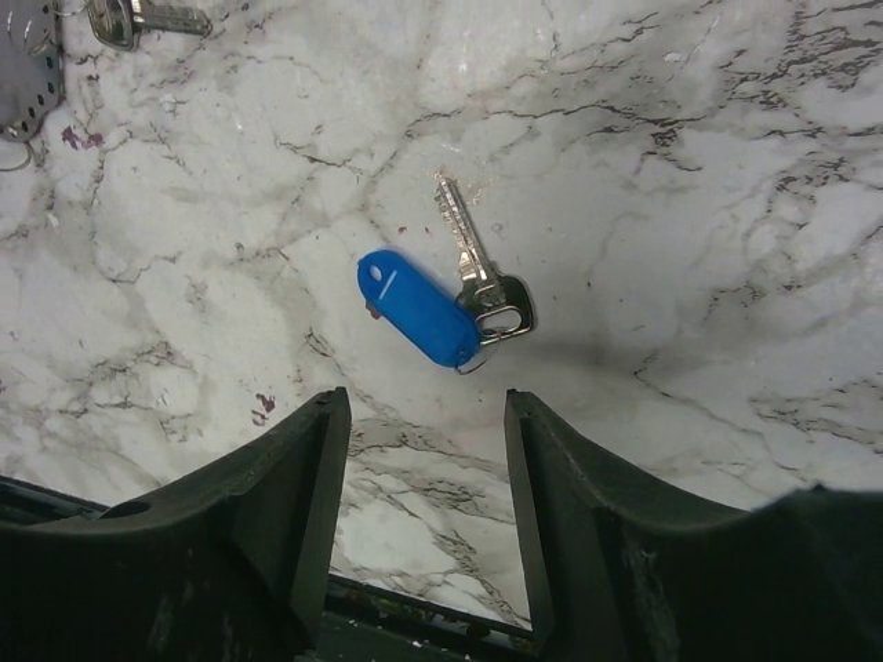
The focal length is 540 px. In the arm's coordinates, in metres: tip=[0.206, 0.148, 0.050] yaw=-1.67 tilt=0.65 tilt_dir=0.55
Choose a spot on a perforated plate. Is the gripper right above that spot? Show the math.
Perforated plate: pixel (29, 76)
Going straight down, the gripper lands at: (471, 360)
Error right in the picture: about -0.188 m
Error up in the picture: about 0.096 m
Picture right, in the arm's axes = (cos(yaw), sin(yaw)) = (cos(-1.67), sin(-1.67)) = (-0.099, -0.995)
Picture up, in the arm's axes = (-sin(yaw), cos(yaw)) = (0.995, -0.099)
Move = error right * picture right + error up * picture up = -0.188 * (-0.099, -0.995) + 0.096 * (0.995, -0.099) = (0.114, 0.178) m
Target = tip + move = (0.206, 0.148) + (0.114, 0.178) = (0.320, 0.326) m
Length of the move = sqrt(0.114^2 + 0.178^2) = 0.211 m
Lined up (within 0.02 m)? 0.211 >= 0.02, so no
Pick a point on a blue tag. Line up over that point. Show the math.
Blue tag: pixel (393, 286)
Going straight down, the gripper lands at: (471, 360)
Error right in the picture: about -0.027 m
Error up in the picture: about 0.023 m
Picture right, in the arm's axes = (cos(yaw), sin(yaw)) = (cos(-1.67), sin(-1.67)) = (-0.099, -0.995)
Picture up, in the arm's axes = (-sin(yaw), cos(yaw)) = (0.995, -0.099)
Move = error right * picture right + error up * picture up = -0.027 * (-0.099, -0.995) + 0.023 * (0.995, -0.099) = (0.026, 0.025) m
Target = tip + move = (0.206, 0.148) + (0.026, 0.025) = (0.232, 0.173) m
Length of the move = sqrt(0.026^2 + 0.025^2) = 0.036 m
Lined up before the move (within 0.02 m)? 0.036 >= 0.02, so no
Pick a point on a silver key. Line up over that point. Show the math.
Silver key: pixel (491, 293)
Going straight down, the gripper lands at: (471, 360)
Error right in the picture: about 0.007 m
Error up in the picture: about 0.024 m
Picture right, in the arm's axes = (cos(yaw), sin(yaw)) = (cos(-1.67), sin(-1.67)) = (-0.099, -0.995)
Picture up, in the arm's axes = (-sin(yaw), cos(yaw)) = (0.995, -0.099)
Move = error right * picture right + error up * picture up = 0.007 * (-0.099, -0.995) + 0.024 * (0.995, -0.099) = (0.023, -0.009) m
Target = tip + move = (0.206, 0.148) + (0.023, -0.009) = (0.229, 0.139) m
Length of the move = sqrt(0.023^2 + (-0.009)^2) = 0.025 m
Lined up before the move (within 0.02 m)? 0.025 >= 0.02, so no
